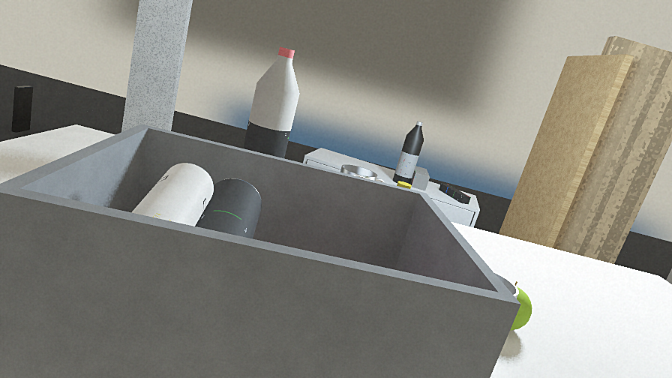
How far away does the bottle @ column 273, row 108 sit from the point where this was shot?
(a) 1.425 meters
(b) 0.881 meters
(b)
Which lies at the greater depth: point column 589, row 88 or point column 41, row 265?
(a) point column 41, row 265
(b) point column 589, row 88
(b)
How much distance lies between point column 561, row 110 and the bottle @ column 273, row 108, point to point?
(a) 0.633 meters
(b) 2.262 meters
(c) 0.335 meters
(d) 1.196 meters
(b)
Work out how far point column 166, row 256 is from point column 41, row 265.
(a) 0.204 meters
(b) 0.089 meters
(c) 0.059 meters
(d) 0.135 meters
(b)
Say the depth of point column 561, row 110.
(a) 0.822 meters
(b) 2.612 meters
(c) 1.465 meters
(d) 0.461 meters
(b)
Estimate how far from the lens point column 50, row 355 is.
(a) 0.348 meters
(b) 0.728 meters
(a)
